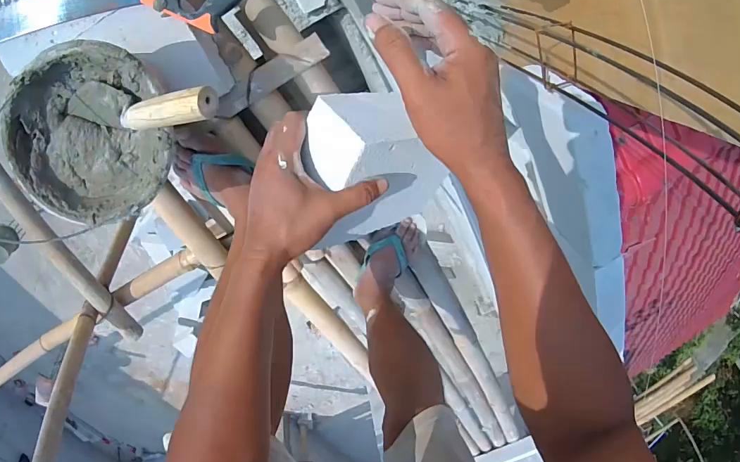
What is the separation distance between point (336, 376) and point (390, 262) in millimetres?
2870

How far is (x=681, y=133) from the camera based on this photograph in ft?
4.444

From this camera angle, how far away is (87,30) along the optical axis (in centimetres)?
48.1

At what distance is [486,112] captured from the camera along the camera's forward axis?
28.2cm

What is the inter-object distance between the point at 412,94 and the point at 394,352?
0.521 meters

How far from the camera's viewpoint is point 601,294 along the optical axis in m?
0.756

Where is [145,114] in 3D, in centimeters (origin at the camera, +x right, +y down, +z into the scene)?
(-22.7, -12.7, 39.4)

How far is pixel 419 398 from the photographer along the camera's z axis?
2.033 ft

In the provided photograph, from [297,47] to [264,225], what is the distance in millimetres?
386

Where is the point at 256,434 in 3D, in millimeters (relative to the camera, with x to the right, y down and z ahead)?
(-94, 172, 329)

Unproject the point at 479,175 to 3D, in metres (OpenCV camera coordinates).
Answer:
(0.076, -0.040, 0.294)

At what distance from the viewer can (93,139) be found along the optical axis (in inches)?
18.58

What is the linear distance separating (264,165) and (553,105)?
425 mm

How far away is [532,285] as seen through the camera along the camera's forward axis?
0.297 m

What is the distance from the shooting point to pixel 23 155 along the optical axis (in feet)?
1.399

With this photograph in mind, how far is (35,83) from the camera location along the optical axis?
15.44 inches
